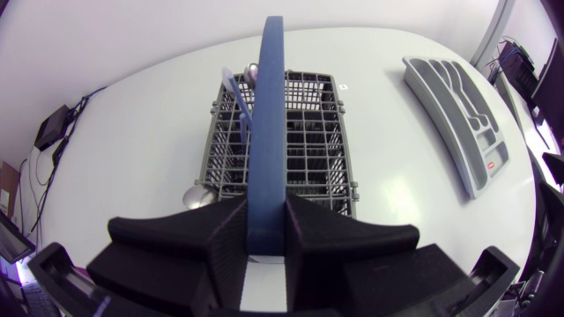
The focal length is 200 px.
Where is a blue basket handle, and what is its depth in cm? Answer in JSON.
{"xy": [270, 105], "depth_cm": 11.5}
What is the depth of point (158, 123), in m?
0.379
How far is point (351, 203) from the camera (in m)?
0.173
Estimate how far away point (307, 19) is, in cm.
51.6
